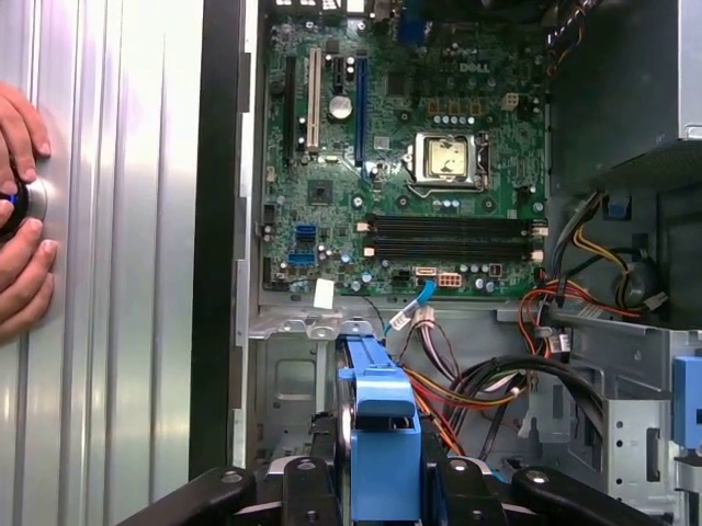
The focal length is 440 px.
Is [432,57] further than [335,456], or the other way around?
[432,57]

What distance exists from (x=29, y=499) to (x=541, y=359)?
0.452 meters

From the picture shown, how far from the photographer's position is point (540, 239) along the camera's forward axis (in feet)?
1.222

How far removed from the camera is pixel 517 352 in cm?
38.7

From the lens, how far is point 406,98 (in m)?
0.383

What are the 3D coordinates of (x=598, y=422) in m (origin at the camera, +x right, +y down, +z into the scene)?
(0.155, 0.096, 0.268)

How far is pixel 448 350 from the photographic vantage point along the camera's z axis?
0.385m

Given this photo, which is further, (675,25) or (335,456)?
(675,25)

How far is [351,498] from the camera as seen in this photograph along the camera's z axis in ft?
0.412

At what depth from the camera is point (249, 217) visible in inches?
9.00

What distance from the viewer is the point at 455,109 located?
0.382 meters

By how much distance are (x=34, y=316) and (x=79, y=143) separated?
0.524ft

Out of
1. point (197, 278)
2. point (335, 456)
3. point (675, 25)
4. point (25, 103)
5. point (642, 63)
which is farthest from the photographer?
point (25, 103)

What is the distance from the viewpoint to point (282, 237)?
1.238ft

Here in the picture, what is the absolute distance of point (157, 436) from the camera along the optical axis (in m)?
0.389

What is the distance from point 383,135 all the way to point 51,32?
320mm

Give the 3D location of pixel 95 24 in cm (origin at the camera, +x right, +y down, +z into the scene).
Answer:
(-23.4, -22.4, 39.5)

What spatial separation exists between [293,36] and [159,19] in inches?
5.06

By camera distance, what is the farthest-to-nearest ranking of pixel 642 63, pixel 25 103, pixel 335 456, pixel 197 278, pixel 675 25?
1. pixel 25 103
2. pixel 642 63
3. pixel 675 25
4. pixel 197 278
5. pixel 335 456

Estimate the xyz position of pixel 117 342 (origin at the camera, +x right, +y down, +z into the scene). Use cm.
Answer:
(-21.0, 6.7, 38.9)

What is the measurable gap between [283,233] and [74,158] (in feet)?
0.680

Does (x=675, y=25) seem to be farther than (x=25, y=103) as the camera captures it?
No

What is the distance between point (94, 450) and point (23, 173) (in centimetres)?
25.1
